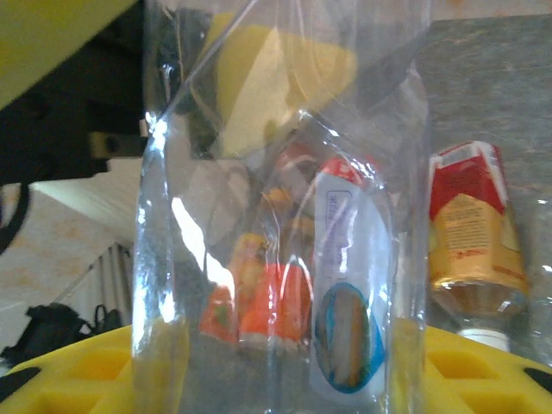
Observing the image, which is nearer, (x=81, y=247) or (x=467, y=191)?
(x=467, y=191)

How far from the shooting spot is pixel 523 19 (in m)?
0.454

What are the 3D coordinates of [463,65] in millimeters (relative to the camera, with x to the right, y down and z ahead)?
(257, -194, 466)

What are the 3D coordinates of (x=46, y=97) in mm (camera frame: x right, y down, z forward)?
(-66, -30, 94)

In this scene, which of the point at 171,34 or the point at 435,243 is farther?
the point at 435,243

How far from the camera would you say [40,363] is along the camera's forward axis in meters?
0.066

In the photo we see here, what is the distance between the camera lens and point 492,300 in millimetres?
235

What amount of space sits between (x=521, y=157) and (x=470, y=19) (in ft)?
1.014

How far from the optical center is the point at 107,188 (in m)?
0.425

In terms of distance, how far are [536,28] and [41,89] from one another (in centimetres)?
55.8

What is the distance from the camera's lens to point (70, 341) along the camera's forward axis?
0.445 metres

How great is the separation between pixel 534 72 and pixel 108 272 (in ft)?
2.535

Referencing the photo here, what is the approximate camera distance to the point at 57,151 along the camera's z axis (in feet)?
0.320

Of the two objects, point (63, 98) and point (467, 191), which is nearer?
point (63, 98)

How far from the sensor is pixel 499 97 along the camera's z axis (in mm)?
397

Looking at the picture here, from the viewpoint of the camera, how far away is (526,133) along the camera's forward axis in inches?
13.77

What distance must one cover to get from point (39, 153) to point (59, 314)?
43.9 cm
